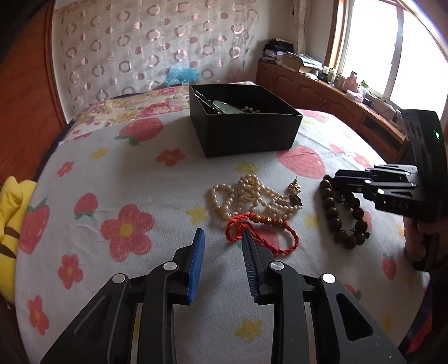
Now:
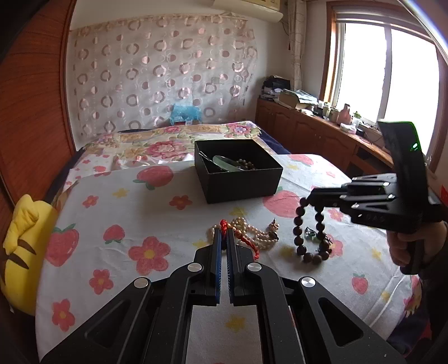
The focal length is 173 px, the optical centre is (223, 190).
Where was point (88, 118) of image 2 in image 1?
[79, 89]
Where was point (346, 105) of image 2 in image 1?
[353, 73]
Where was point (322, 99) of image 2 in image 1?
[327, 65]
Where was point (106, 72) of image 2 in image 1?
[96, 42]
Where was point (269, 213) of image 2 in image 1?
[287, 171]
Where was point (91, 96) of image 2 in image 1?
[81, 68]
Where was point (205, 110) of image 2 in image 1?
[203, 72]
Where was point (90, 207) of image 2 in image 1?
[64, 175]
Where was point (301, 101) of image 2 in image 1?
[305, 64]
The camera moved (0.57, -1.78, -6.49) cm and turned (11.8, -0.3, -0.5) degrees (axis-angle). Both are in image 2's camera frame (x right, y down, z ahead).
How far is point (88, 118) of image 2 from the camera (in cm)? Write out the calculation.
Same point in image 1: (79, 89)
Lens distortion: too large to triangulate
Estimated depth: about 144.2 cm
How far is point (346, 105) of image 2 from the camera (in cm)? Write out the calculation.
Same point in image 1: (353, 73)
Lens distortion: too large to triangulate
Estimated depth: about 117.6 cm
